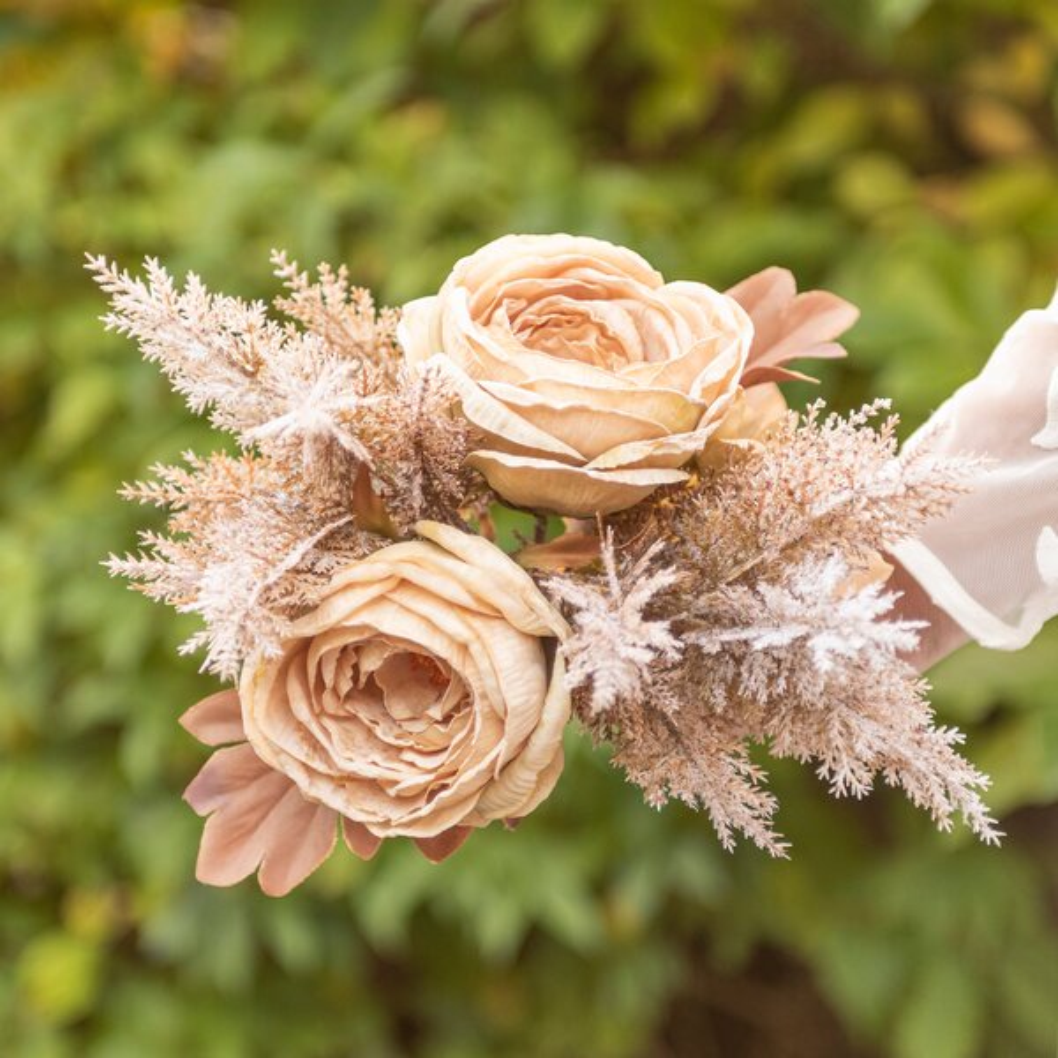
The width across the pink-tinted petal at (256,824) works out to 0.044 m.
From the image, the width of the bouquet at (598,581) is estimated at 0.217 m.
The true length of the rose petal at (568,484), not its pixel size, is 0.061 m.
